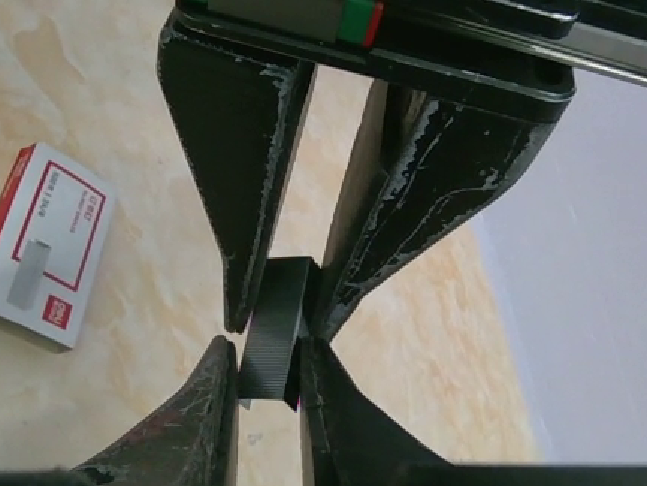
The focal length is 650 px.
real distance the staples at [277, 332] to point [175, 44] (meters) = 0.069
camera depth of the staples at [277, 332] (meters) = 0.144
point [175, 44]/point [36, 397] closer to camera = point [175, 44]
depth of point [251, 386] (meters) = 0.139
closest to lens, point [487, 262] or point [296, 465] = point [296, 465]
